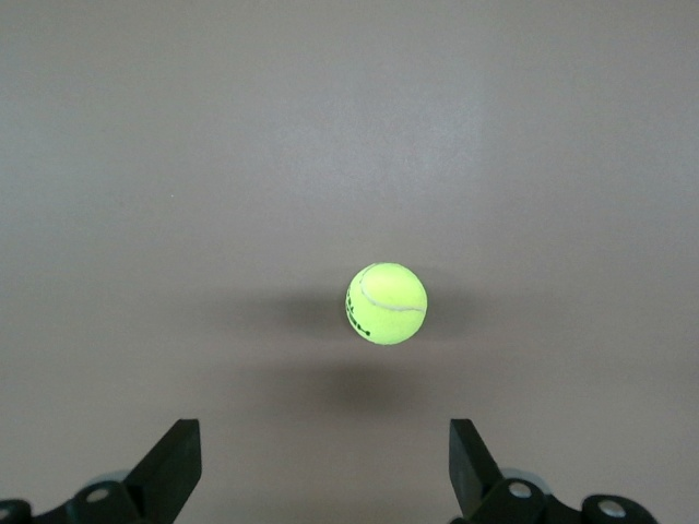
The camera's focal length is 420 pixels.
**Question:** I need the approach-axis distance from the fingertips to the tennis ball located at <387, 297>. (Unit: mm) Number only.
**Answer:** 155

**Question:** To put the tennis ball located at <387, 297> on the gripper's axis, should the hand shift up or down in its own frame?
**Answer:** up

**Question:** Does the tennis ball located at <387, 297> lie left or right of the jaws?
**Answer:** right

